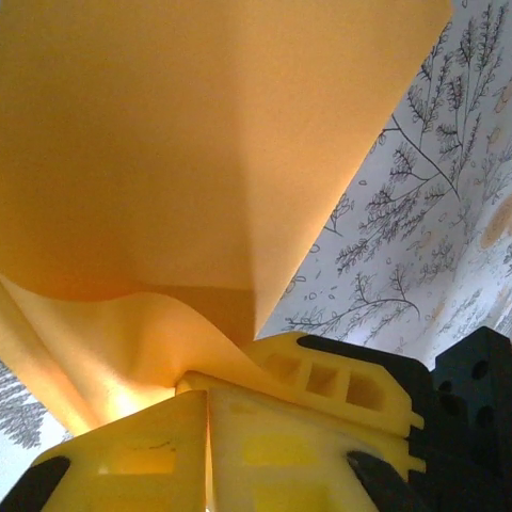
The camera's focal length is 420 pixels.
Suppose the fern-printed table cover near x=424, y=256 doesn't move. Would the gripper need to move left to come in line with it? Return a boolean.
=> false
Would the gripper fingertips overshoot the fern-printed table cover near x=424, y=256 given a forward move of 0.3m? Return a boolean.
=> true
